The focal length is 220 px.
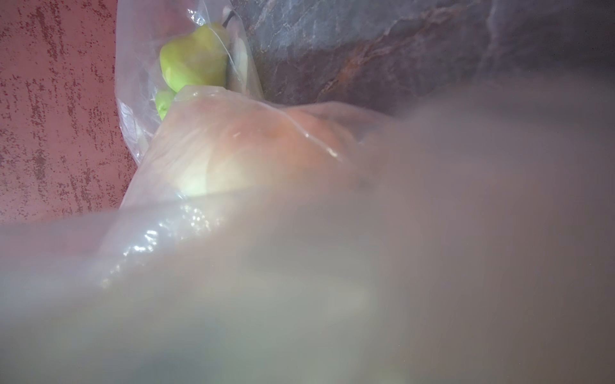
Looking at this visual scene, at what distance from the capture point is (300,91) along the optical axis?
6.17 inches

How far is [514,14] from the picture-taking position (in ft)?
0.23

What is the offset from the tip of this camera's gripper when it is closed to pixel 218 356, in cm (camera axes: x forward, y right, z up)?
(-1.4, -3.3, -0.8)

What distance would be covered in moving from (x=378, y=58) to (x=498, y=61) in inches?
1.95

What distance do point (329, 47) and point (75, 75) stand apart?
47.8 centimetres

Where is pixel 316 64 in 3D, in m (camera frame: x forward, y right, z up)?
(0.142, 0.009, 0.077)

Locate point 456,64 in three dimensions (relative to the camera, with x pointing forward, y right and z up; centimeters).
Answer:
(8.2, 5.8, 4.4)

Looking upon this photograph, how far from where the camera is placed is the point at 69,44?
0.35 metres

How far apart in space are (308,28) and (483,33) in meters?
0.11

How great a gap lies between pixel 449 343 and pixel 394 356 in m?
0.02

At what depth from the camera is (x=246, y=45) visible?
0.22 m

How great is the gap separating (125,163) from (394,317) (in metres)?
0.54

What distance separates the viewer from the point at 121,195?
44.1 cm

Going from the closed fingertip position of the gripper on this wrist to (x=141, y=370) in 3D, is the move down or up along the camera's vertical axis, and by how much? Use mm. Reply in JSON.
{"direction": "down", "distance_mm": 19}

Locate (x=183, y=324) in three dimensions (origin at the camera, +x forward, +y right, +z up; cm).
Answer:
(9.4, -5.3, -5.6)

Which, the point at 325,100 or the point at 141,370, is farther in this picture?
the point at 325,100

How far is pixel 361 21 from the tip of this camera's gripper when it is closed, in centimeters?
13.8

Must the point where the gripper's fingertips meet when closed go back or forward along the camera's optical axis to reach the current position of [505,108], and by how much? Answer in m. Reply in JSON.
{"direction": "back", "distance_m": 0.023}

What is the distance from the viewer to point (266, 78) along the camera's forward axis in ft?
0.63

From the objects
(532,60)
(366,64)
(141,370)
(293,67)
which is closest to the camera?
(532,60)

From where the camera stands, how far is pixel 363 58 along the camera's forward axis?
114mm

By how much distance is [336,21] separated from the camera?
0.13 meters

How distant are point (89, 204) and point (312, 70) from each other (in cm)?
50.6

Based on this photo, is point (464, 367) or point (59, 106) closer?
point (464, 367)

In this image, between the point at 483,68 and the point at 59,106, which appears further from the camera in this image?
the point at 59,106

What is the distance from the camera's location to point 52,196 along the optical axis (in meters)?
0.38

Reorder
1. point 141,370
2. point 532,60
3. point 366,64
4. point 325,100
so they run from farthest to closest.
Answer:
point 325,100
point 366,64
point 141,370
point 532,60
